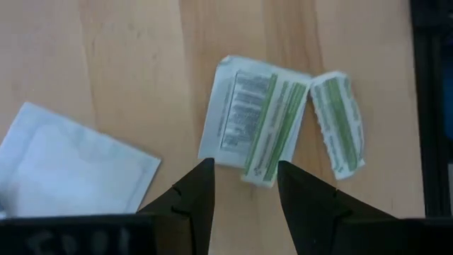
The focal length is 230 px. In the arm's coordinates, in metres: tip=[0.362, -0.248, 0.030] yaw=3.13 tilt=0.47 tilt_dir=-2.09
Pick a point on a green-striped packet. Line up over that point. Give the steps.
Green-striped packet: pixel (273, 130)
Going straight down, the gripper lands at: (242, 166)
Gap right in the picture ~ 0.017 m
Gap up in the picture ~ 0.019 m
Picture right, in the arm's axes = (cos(yaw), sin(yaw)) = (cos(3.13), sin(3.13)) = (-1.000, 0.012)
Picture up, in the arm's axes = (-sin(yaw), cos(yaw)) = (-0.012, -1.000)
Move = gap right * picture right + gap up * picture up = 0.017 * (-1.000, 0.012) + 0.019 * (-0.012, -1.000) = (-0.017, -0.019) m
New position = tip + move = (0.362, -0.248) + (-0.017, -0.019) = (0.345, -0.267) m
Distance to move = sqrt((-0.017)**2 + (-0.019)**2) = 0.025 m
Already lined up (within 0.02 m)? 0.025 >= 0.02, so no
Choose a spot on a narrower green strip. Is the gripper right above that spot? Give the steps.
Narrower green strip: pixel (338, 124)
Going straight down, the gripper lands at: (242, 166)
Gap right in the picture ~ 0.056 m
Gap up in the picture ~ 0.023 m
Picture right, in the arm's axes = (cos(yaw), sin(yaw)) = (cos(3.13), sin(3.13)) = (-1.000, 0.012)
Picture up, in the arm's axes = (-sin(yaw), cos(yaw)) = (-0.012, -1.000)
Move = gap right * picture right + gap up * picture up = 0.056 * (-1.000, 0.012) + 0.023 * (-0.012, -1.000) = (-0.056, -0.022) m
New position = tip + move = (0.362, -0.248) + (-0.056, -0.022) = (0.306, -0.270) m
Distance to move = sqrt((-0.056)**2 + (-0.022)**2) = 0.060 m
Lined up (within 0.02 m)? 0.060 >= 0.02, so no
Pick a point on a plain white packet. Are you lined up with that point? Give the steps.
Plain white packet: pixel (71, 166)
Going straight down, the gripper lands at: (242, 166)
Gap right in the picture ~ -0.082 m
Gap up in the picture ~ 0.002 m
Picture right, in the arm's axes = (cos(yaw), sin(yaw)) = (cos(3.13), sin(3.13)) = (-1.000, 0.012)
Picture up, in the arm's axes = (-sin(yaw), cos(yaw)) = (-0.012, -1.000)
Move = gap right * picture right + gap up * picture up = -0.082 * (-1.000, 0.012) + 0.002 * (-0.012, -1.000) = (0.082, -0.003) m
New position = tip + move = (0.362, -0.248) + (0.082, -0.003) = (0.444, -0.251) m
Distance to move = sqrt(0.082**2 + (-0.003)**2) = 0.082 m
Lined up (within 0.02 m)? 0.082 >= 0.02, so no
